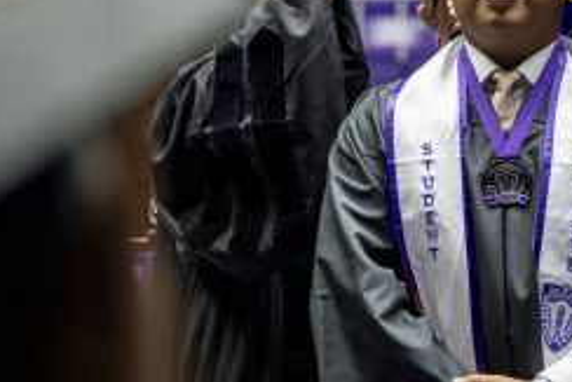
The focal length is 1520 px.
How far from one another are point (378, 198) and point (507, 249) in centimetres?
31

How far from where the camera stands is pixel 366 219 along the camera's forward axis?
3.30 metres

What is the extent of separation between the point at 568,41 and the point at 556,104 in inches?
9.8

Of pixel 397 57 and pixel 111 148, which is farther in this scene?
pixel 397 57

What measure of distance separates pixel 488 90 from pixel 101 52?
103 inches

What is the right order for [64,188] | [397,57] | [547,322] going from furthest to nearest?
[397,57], [547,322], [64,188]

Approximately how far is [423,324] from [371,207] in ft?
0.99

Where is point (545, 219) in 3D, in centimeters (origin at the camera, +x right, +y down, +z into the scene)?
(55, 6, 321)

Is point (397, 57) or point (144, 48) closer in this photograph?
point (144, 48)

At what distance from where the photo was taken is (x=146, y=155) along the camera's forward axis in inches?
157

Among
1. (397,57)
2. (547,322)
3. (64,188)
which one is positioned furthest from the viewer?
(397,57)

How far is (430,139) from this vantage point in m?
3.34

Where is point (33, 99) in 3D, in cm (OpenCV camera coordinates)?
(-14, -5, 86)

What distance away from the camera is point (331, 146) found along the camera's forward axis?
3.58m

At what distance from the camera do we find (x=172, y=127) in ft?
12.8

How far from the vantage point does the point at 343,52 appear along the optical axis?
3.85 meters

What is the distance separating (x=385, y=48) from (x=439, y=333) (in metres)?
4.38

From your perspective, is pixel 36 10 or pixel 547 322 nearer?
pixel 36 10

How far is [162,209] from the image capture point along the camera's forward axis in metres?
3.95

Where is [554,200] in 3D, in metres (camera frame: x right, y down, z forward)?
(0.57, 0.02, 3.22)

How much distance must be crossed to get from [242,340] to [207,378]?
0.46 ft

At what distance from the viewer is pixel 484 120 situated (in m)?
3.35

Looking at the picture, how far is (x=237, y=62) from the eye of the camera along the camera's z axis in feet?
12.0
